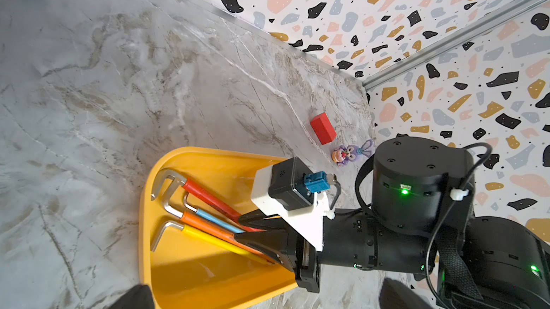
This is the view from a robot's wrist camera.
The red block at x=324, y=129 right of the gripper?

Yes.

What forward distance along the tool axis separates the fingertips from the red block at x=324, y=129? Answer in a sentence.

To be level with the red block at x=324, y=129, the gripper must still advance 42.0 centimeters.

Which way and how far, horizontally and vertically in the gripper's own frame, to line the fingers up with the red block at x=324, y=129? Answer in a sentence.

To line the gripper up with the red block at x=324, y=129 in its own frame, it should move 12.3 centimeters right and 8.8 centimeters down.

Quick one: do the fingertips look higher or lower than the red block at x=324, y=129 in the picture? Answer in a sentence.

In the picture, the fingertips appear lower than the red block at x=324, y=129.

